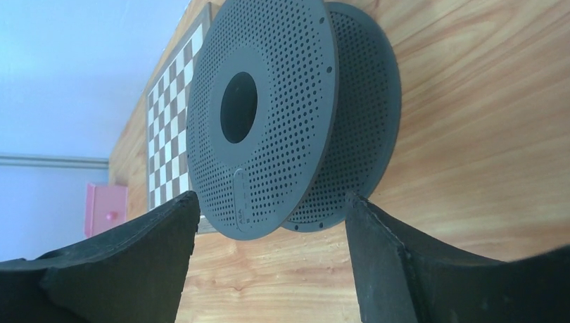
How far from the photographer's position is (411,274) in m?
0.068

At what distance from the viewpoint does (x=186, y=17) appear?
50.6 cm

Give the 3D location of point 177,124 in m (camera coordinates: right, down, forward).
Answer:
(-0.157, -0.054, 0.440)

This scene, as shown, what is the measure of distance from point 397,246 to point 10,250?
1.086 meters

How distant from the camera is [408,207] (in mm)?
191

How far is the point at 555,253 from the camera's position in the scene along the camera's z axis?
0.036m

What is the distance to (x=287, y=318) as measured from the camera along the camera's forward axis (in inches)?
10.68

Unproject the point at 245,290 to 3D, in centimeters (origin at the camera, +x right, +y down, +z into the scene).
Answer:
(-4.2, 14.0, 32.4)

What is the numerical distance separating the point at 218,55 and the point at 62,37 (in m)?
0.441

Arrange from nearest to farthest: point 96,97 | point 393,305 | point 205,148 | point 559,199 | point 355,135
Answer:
point 393,305 → point 559,199 → point 355,135 → point 205,148 → point 96,97

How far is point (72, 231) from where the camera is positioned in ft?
2.962

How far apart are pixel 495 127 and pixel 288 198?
11.6 cm

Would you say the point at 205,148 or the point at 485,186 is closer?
the point at 485,186

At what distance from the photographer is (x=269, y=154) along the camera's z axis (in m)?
0.196

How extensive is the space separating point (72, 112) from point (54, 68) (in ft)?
0.571

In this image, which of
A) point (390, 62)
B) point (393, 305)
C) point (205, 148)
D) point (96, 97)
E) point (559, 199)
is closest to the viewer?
point (393, 305)

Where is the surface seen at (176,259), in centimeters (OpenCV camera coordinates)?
(-4.3, 3.9, 11.8)

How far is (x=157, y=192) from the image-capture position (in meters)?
0.498

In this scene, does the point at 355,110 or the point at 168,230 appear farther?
the point at 355,110

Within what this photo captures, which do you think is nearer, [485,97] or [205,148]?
[485,97]

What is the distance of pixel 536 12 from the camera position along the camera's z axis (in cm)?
14.7

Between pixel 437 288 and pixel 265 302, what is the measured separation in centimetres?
27.1

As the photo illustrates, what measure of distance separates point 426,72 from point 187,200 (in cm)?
15.8
